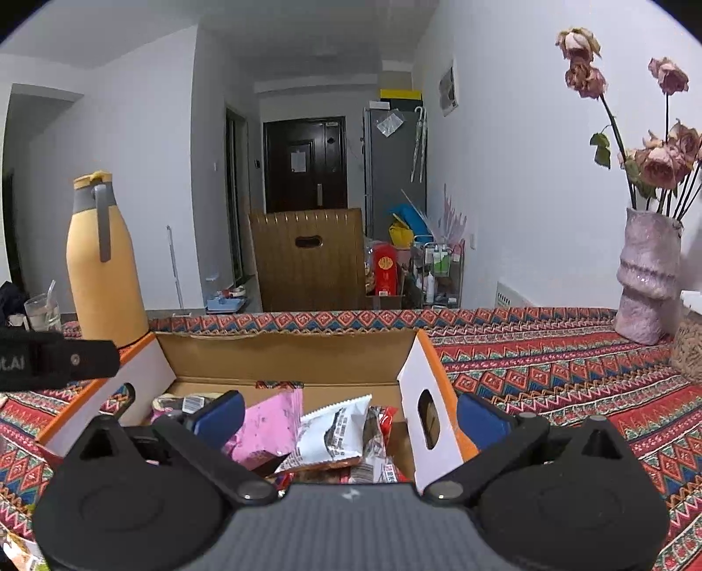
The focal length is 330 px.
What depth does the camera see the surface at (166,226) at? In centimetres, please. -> 239.4 centimetres
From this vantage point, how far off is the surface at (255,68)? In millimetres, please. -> 3101 millimetres
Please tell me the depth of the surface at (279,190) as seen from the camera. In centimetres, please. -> 438.1 centimetres
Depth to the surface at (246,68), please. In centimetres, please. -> 303.9 centimetres
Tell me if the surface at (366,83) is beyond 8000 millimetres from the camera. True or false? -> False
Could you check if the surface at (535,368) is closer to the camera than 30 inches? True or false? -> True
